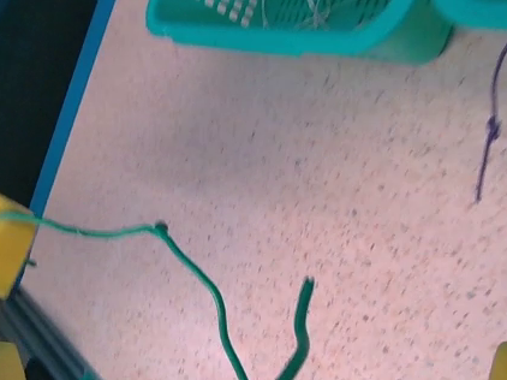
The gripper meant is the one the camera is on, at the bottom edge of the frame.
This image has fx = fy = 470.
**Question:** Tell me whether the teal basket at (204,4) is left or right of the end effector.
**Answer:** It's left for the teal basket at (204,4).

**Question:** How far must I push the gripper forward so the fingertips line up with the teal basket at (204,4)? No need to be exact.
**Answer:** Roughly 0.39 meters ahead of the tips.

